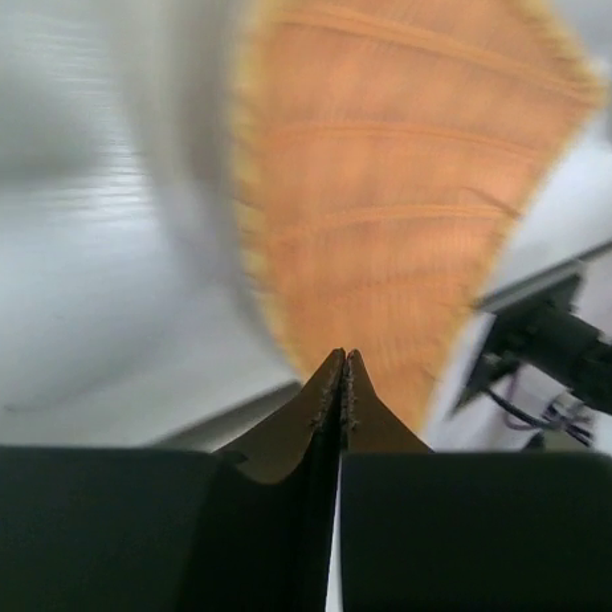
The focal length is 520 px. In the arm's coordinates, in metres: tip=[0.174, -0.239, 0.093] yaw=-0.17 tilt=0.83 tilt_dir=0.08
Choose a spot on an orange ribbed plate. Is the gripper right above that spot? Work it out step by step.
Orange ribbed plate: pixel (407, 107)
Going straight down, the gripper lands at: (192, 248)
Gap right in the image ≈ 0.110 m
Gap up in the image ≈ 0.025 m
Image right, in the arm's axes = (cos(yaw), sin(yaw)) = (cos(-0.17), sin(-0.17)) = (0.986, -0.169)
Image up, in the arm's axes = (-sin(yaw), cos(yaw)) = (0.169, 0.986)
Move = gap right × image right + gap up × image up = 0.110 × (0.986, -0.169) + 0.025 × (0.169, 0.986) = (0.113, 0.006) m
Target = tip + move = (0.174, -0.239) + (0.113, 0.006) = (0.287, -0.233) m
Length of the move = √(0.113² + 0.006²) = 0.113 m
Lined up (within 0.02 m)? 0.113 ≥ 0.02, so no
